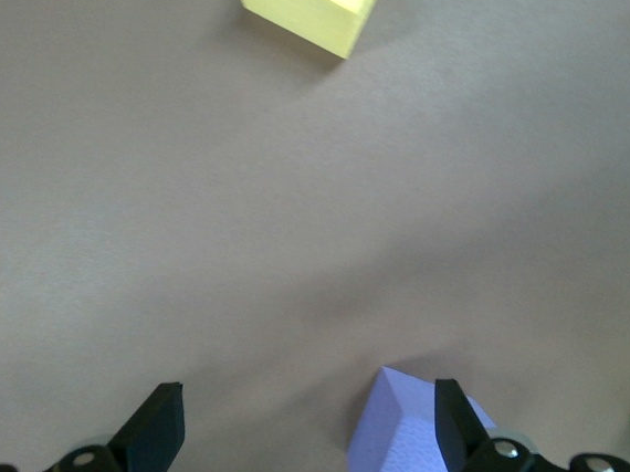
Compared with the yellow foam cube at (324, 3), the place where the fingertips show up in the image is lower.
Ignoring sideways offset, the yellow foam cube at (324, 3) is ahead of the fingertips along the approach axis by 4.0 centimetres.
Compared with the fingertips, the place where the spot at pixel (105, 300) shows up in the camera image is higher.
